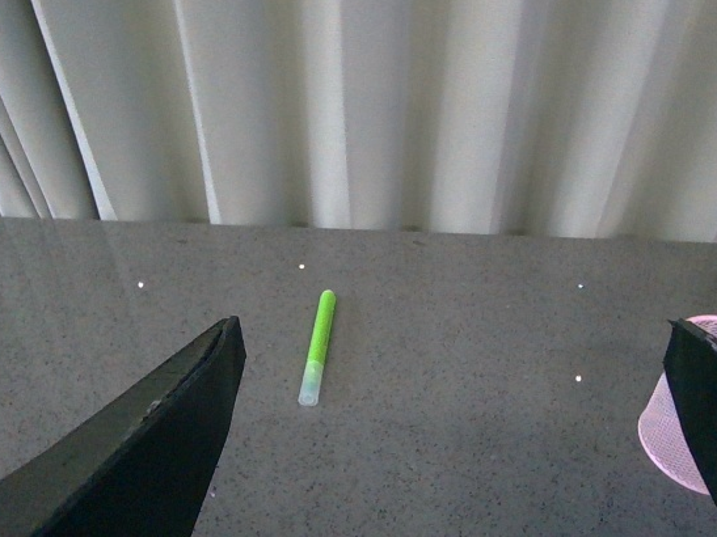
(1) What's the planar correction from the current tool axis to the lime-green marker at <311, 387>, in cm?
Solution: The gripper should go 8.3 cm to the left and 25.9 cm down.
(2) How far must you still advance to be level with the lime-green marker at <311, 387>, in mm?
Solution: About 232 mm along the axis.
